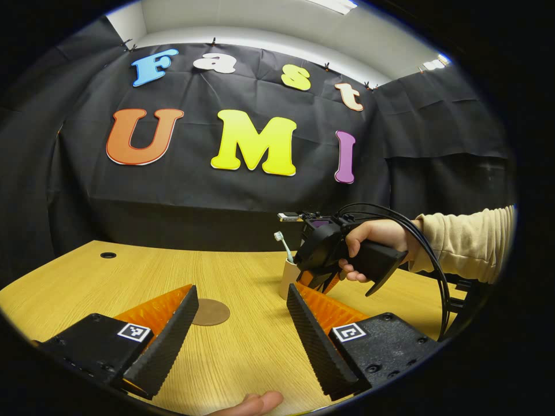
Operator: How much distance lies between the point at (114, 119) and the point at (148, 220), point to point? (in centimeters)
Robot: 47 cm.
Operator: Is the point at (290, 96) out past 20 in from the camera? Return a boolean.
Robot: True
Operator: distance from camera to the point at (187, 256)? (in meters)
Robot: 0.51 m.
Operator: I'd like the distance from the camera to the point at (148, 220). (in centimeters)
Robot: 50 cm.
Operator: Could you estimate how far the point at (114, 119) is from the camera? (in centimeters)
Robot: 41 cm.
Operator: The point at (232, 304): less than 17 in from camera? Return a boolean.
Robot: True
